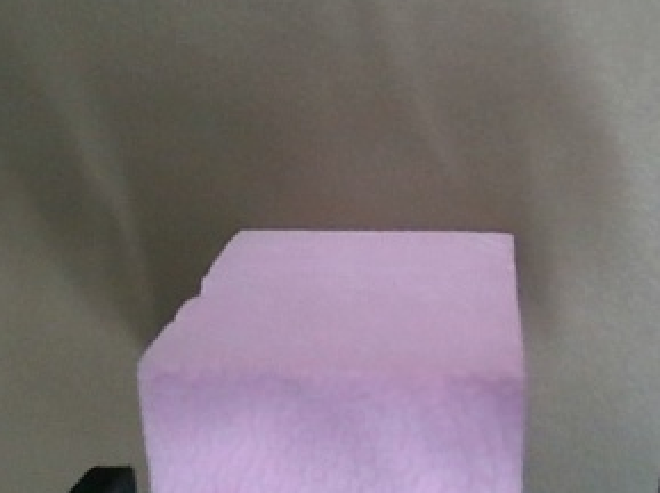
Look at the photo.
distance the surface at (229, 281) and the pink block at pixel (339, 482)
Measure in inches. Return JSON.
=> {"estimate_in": 2}
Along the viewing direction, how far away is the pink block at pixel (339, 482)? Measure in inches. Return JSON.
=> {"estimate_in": 5}
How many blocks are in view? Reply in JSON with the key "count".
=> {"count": 1}
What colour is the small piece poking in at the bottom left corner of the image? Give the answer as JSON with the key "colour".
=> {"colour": "black"}
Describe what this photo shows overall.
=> A pink, block-shaped object with a notched left edge rests on a plain greyish-beige surface with soft shadows around it. Its top face is smooth and the side facing the camera looks slightly textured. A small black part pokes into view at the bottom left, probably part of the gripper.
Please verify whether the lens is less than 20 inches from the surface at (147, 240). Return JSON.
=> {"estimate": true}
